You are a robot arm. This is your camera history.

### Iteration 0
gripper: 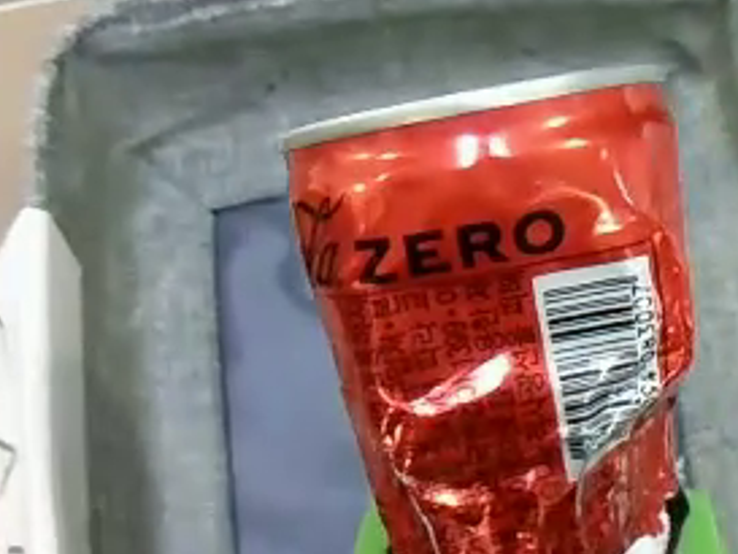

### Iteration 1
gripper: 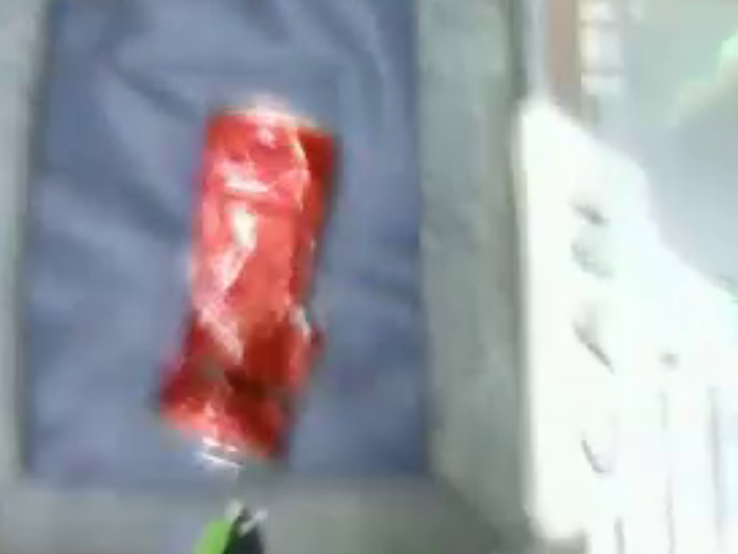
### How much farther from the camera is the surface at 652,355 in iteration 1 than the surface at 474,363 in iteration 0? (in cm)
39.7 cm.

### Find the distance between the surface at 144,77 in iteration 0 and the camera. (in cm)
~31.7 cm.

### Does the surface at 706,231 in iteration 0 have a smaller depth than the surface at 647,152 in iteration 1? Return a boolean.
True

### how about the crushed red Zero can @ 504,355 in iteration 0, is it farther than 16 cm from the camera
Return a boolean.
False

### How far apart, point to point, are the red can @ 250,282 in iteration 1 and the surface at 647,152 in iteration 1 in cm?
~27.9 cm.

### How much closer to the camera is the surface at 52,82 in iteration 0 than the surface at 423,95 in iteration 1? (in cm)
11.7 cm.

